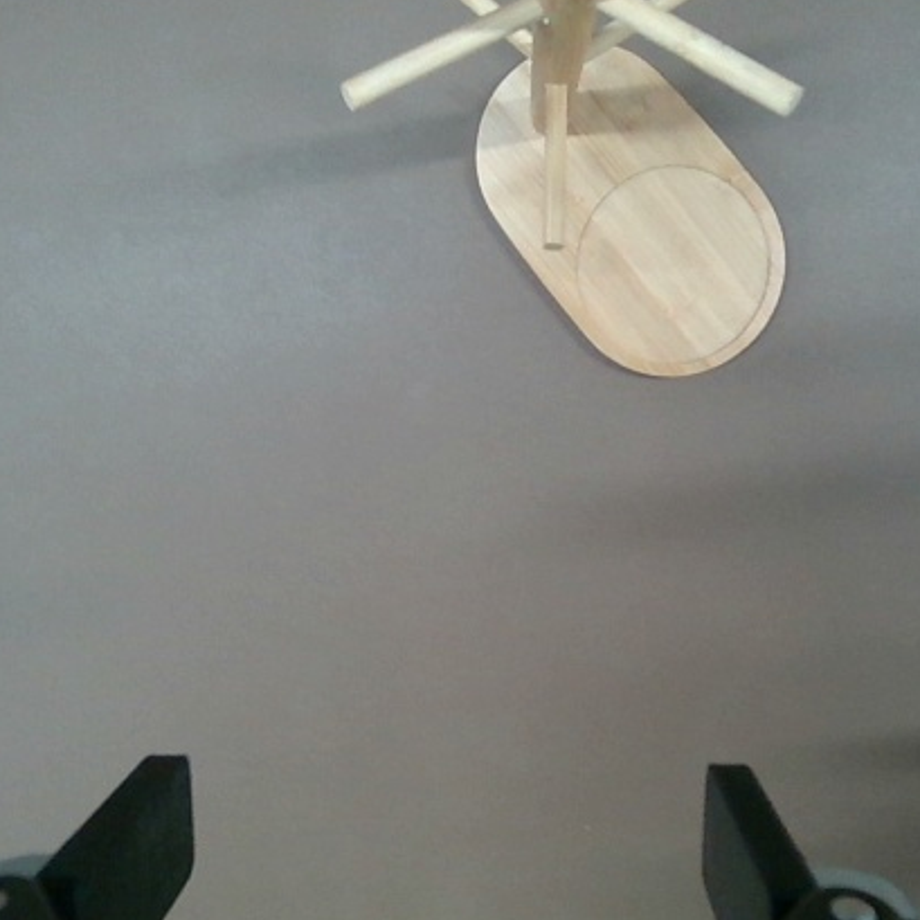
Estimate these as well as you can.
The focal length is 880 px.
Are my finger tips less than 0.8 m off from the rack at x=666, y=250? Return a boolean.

True

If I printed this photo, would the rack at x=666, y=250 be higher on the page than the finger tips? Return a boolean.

True

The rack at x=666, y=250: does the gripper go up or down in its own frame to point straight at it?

Up

